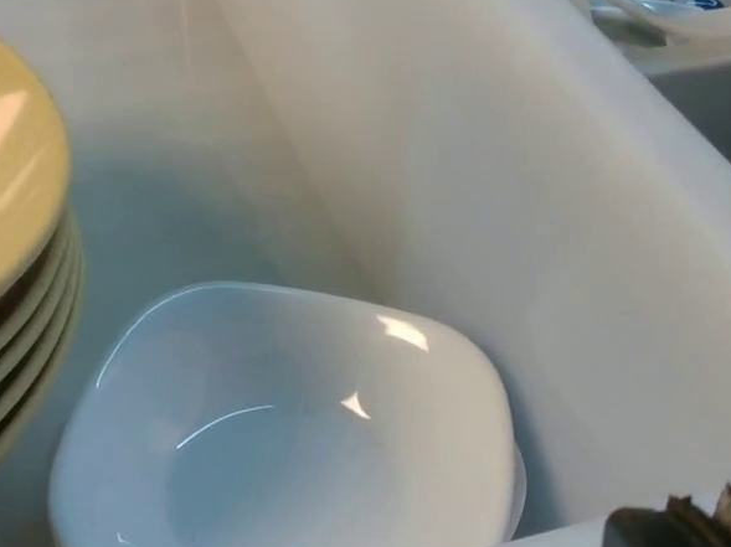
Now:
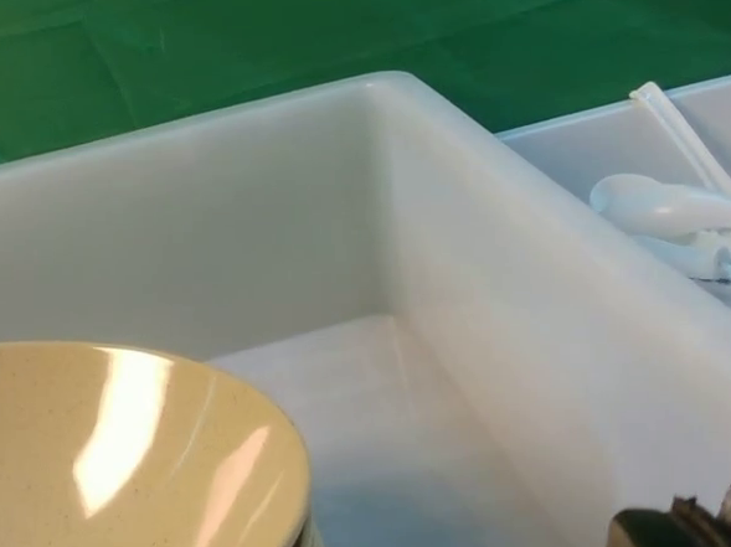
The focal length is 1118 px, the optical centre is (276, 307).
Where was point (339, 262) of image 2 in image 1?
out of view
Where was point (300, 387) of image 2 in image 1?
[65, 39]
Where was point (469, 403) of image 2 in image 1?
[256, 80]
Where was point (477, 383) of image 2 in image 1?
[267, 59]
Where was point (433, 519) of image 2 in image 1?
[205, 208]
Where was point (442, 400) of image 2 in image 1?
[226, 72]
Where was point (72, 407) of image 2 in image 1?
out of view
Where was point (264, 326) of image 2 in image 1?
out of view
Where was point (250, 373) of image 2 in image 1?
[5, 16]
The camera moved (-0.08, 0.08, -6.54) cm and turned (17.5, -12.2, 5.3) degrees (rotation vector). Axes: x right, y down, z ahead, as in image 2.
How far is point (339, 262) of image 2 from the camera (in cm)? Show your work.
Match in image 1: out of view, so can't triangulate
Estimated depth ≈ 69.0 cm
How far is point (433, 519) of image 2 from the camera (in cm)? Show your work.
Match in image 1: (205, 208)
Lens distortion: small
Without the rotation = (205, 208) rotated by (-17.5, 12.2, -5.3) degrees = (454, 551)
Disparity in y = 551 - 519 = 32 px
Pixels from centre = 551 - 307 = 244 px
Depth = (focal length · move down - pixels from centre · move ahead) / disparity = (1118 · 0.08 - 244 · (-6.54)) / 32 = (89.44 - (-1595.76)) / 32 = 1685.2 / 32 = 52.7 cm
